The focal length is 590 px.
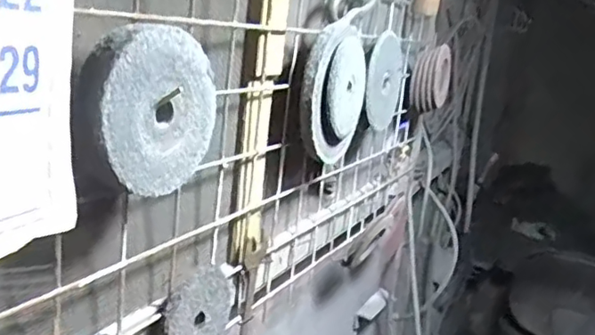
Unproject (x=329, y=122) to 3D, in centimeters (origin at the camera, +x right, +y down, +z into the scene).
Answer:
(2.9, -4.2, 54.6)

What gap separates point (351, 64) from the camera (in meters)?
0.564

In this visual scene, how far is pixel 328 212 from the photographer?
27.66 inches

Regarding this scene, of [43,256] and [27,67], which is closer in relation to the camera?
[27,67]

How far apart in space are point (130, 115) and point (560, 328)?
1.710 meters

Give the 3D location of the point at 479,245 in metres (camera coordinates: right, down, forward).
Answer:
(0.558, 0.239, 1.806)

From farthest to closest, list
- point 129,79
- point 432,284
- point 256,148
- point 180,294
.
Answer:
point 432,284 → point 256,148 → point 180,294 → point 129,79

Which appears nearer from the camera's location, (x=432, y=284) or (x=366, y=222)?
(x=366, y=222)

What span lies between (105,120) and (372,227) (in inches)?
19.81

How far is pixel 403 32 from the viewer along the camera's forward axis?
2.654 ft

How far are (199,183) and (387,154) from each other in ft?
1.443

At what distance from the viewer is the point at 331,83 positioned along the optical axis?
0.537 meters

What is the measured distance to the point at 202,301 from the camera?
1.515ft

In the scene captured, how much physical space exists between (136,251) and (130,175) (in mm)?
114

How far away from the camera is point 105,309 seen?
1.314 ft

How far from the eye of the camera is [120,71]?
0.316 metres

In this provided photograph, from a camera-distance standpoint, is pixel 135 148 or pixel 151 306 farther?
pixel 151 306

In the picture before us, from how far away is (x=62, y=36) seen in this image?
0.932 ft

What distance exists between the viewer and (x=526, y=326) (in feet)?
5.924

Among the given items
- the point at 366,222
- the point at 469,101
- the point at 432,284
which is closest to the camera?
the point at 366,222

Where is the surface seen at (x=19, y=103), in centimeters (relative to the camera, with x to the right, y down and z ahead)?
(-12.2, -2.8, 25.8)

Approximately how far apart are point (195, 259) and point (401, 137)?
0.485 meters

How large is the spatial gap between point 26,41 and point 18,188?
6.7 cm
